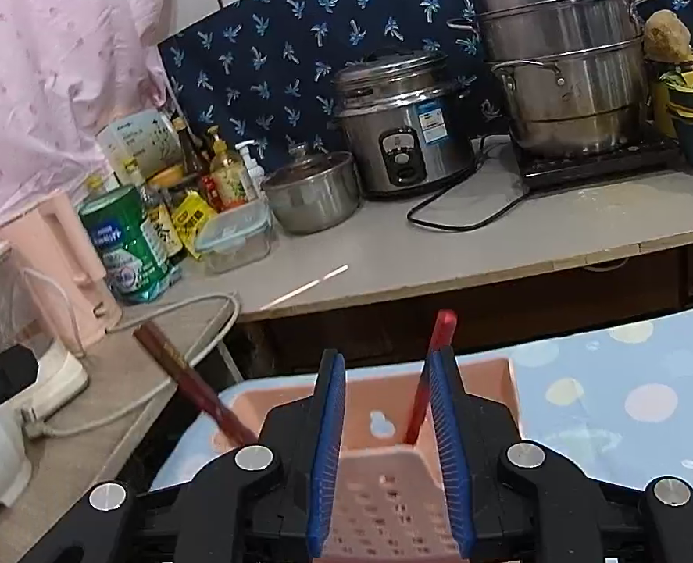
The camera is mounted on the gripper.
I need to know which of the point at x=517, y=535 and the point at x=301, y=48 is farther from the camera. the point at x=301, y=48
So how far away from us is the point at x=49, y=151 in this picture (centimeters)? around 82.1 cm
Which is closer to where the photo was taken from, the point at x=208, y=26 or the point at x=51, y=378? the point at x=51, y=378
How far from the camera would you say the point at x=501, y=360 is (centimeters)? around 27.1 cm
how far away is the point at x=4, y=51 from the camera in this shot
Give it in centimeters. around 69.2 cm
